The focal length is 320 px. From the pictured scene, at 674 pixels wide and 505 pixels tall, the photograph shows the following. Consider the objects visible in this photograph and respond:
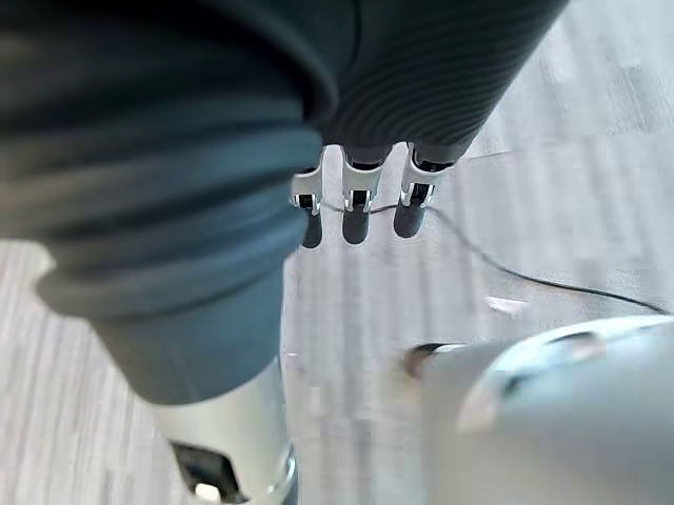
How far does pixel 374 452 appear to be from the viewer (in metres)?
0.536

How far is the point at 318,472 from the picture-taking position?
0.562 meters

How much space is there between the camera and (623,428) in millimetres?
125

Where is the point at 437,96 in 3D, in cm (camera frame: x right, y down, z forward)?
(2.4, -3.8, 7.1)

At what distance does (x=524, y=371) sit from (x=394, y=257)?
0.434 m

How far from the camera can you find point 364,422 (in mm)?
552

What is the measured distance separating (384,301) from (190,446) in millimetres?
537

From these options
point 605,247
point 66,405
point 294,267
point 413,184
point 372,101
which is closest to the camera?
point 372,101

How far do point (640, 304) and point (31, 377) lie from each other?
1452 mm

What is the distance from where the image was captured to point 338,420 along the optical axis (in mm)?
569

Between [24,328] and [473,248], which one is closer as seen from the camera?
[473,248]

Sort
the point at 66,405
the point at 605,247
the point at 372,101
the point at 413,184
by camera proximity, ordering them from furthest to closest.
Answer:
1. the point at 66,405
2. the point at 605,247
3. the point at 413,184
4. the point at 372,101

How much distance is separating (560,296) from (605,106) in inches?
13.14

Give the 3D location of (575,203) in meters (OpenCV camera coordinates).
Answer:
(0.403, -0.101, 0.519)

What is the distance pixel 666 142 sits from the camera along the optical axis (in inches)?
19.23

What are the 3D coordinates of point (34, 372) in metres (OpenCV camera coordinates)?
(-0.872, 0.320, 0.933)

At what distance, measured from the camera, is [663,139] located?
49.1cm

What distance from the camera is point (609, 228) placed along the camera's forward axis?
0.497 metres

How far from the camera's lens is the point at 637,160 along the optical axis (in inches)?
19.65

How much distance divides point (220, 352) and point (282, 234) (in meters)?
0.026

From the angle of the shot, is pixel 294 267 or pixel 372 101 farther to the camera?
pixel 294 267

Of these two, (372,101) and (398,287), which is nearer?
(372,101)

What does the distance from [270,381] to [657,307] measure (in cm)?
62.7
